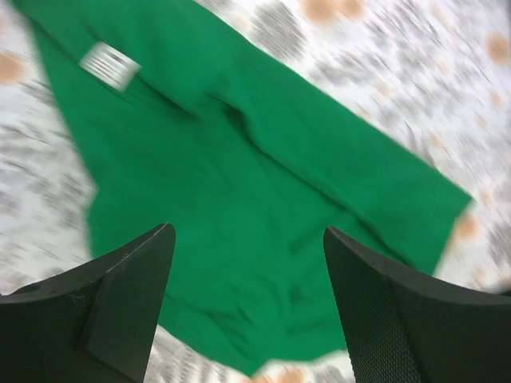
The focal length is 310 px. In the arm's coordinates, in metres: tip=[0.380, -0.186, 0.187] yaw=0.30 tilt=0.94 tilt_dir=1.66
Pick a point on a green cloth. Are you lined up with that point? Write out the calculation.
Green cloth: pixel (219, 145)
Spot straight below the gripper: (201, 216)
Gap right in the picture ≈ 0.017 m
Gap up in the picture ≈ 0.072 m
Picture right, in the arm's axes = (cos(yaw), sin(yaw)) = (cos(0.30), sin(0.30)) = (0.955, 0.296)
Picture up, in the arm's axes = (-sin(yaw), cos(yaw)) = (-0.296, 0.955)
Move = gap right * picture right + gap up * picture up = 0.017 * (0.955, 0.296) + 0.072 * (-0.296, 0.955) = (-0.005, 0.074) m
New position = tip + move = (0.380, -0.186) + (-0.005, 0.074) = (0.375, -0.112) m
Distance to move = sqrt((-0.005)^2 + 0.074^2) = 0.074 m
Lined up (within 0.02 m)? 0.074 >= 0.02, so no
